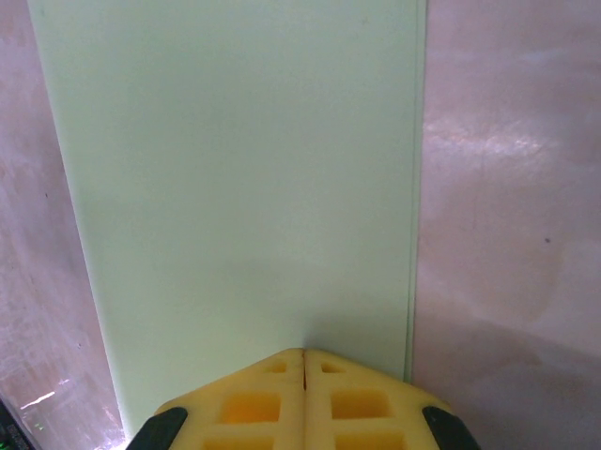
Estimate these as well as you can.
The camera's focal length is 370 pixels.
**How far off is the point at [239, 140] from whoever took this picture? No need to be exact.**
Around 9 centimeters

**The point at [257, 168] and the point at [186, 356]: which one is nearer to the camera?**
The point at [257, 168]

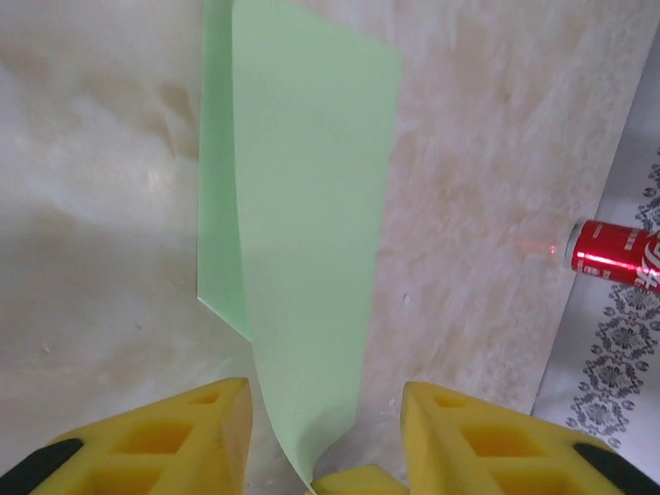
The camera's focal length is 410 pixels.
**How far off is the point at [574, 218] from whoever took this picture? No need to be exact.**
Around 49 centimeters

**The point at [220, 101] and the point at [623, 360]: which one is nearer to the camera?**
The point at [220, 101]

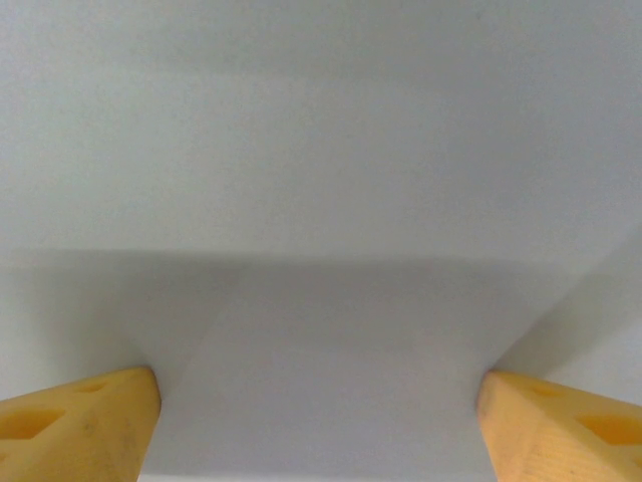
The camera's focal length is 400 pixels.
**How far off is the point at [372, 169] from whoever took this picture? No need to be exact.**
Around 7 centimeters

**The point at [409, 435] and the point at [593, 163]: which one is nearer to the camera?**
The point at [593, 163]

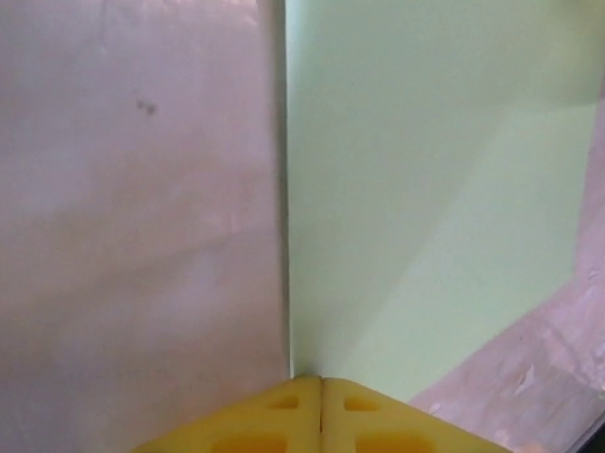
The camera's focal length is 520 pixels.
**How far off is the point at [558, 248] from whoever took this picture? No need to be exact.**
Around 15 centimeters

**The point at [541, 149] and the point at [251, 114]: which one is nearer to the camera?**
The point at [251, 114]

